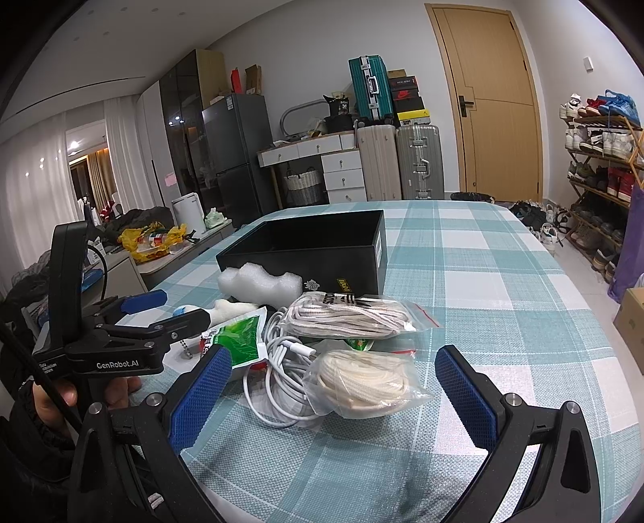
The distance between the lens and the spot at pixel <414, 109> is 155 cm.
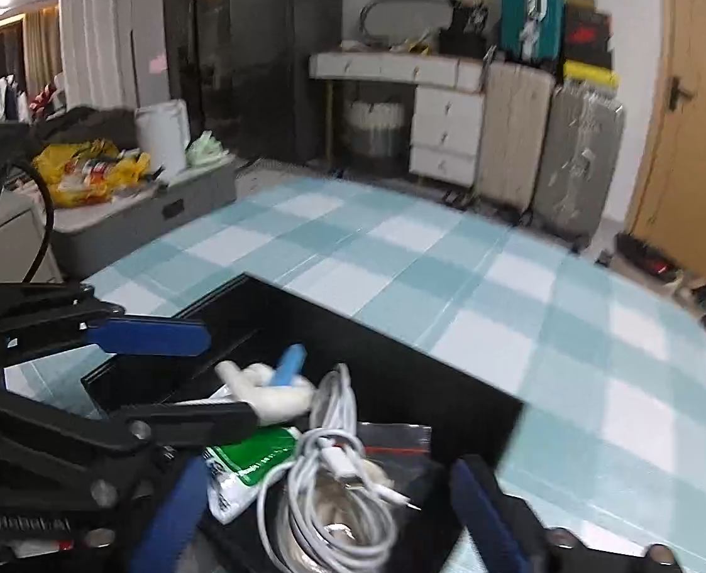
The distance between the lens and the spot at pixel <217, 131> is 272 cm.
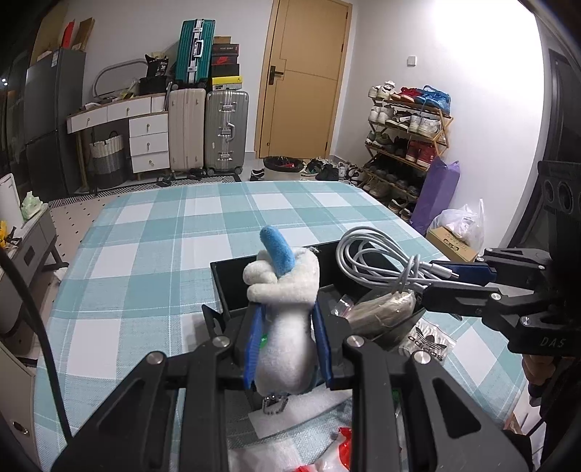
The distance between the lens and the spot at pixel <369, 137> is 160 cm.
